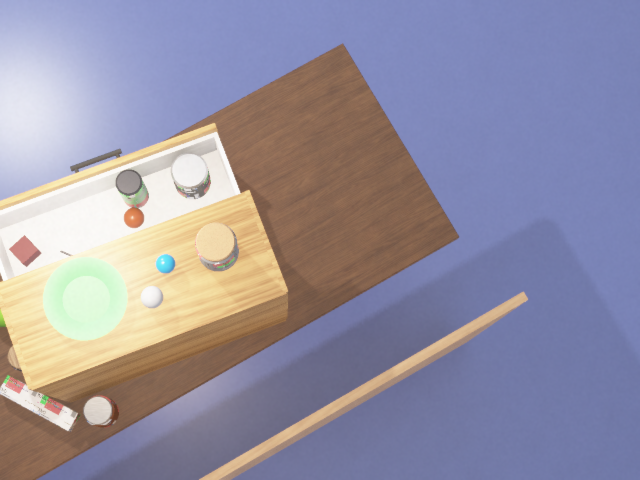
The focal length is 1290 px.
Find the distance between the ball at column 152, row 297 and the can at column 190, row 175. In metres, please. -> 0.27 m
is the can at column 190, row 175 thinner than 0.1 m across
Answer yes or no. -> yes
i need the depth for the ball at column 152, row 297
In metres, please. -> 2.42 m
